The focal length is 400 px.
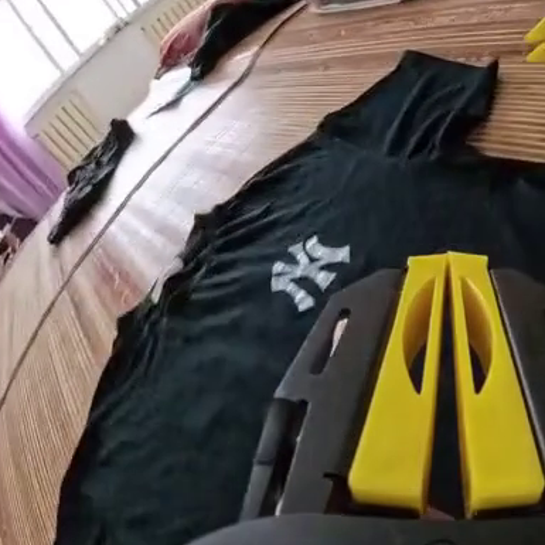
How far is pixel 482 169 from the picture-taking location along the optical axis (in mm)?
394

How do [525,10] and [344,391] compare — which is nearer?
[344,391]

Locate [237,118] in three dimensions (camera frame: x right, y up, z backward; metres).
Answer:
(-0.104, 0.370, -0.975)

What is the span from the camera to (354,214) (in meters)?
0.478

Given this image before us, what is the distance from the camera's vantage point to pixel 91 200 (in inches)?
53.77

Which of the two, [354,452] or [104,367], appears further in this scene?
[104,367]

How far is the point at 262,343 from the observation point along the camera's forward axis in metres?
0.455

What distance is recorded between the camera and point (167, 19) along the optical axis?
163.60 inches

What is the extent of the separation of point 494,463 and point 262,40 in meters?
1.352

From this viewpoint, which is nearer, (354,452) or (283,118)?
(354,452)

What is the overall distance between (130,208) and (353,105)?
2.232 feet

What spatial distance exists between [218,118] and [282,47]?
0.885 ft

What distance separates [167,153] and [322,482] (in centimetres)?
118.3

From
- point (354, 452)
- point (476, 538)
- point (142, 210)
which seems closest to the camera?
point (476, 538)

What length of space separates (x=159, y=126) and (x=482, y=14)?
3.723 feet

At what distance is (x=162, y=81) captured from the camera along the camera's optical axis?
6.066 ft

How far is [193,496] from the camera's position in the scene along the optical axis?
1.342 ft

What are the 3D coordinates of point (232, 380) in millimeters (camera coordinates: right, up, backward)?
(-49, -118, -456)

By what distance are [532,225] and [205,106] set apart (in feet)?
3.524

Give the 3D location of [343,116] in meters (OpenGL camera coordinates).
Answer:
(0.105, 0.257, -0.634)

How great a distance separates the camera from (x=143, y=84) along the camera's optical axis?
14.194 ft

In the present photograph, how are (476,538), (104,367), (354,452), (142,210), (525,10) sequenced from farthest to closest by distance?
(142,210) → (104,367) → (525,10) → (354,452) → (476,538)

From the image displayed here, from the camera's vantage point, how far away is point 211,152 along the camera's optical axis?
0.943m
